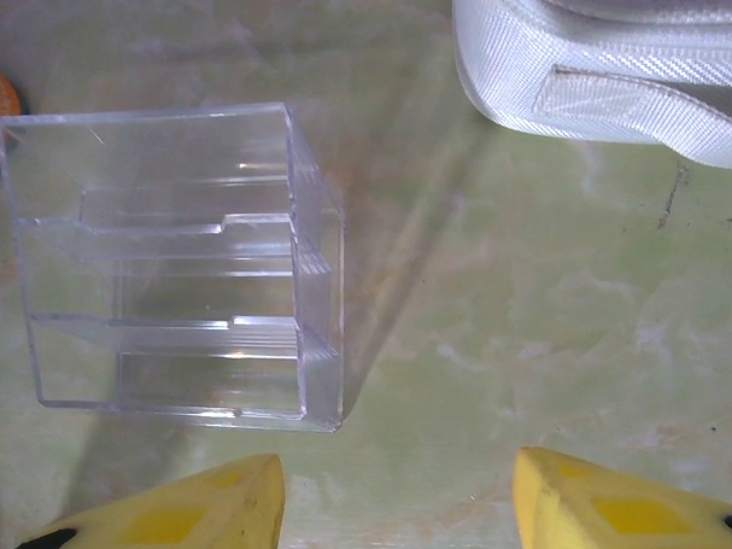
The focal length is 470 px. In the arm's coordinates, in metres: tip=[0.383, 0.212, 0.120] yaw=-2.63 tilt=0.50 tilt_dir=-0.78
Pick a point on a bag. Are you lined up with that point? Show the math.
Bag: at (622, 71)
Going straight down, the gripper lands at: (435, 388)
Error right in the picture: about 0.059 m
Error up in the picture: about 0.094 m
Picture right, in the arm's axes = (cos(yaw), sin(yaw)) = (cos(-2.63), sin(-2.63)) = (-0.872, -0.490)
Picture up, in the arm's axes = (-sin(yaw), cos(yaw)) = (0.490, -0.872)
Move = error right * picture right + error up * picture up = 0.059 * (-0.872, -0.490) + 0.094 * (0.490, -0.872) = (-0.005, -0.111) m
Target = tip + move = (0.383, 0.212) + (-0.005, -0.111) = (0.378, 0.101) m
Distance to move = sqrt((-0.005)^2 + (-0.111)^2) = 0.111 m
Lined up (within 0.02 m)? 0.111 >= 0.02, so no
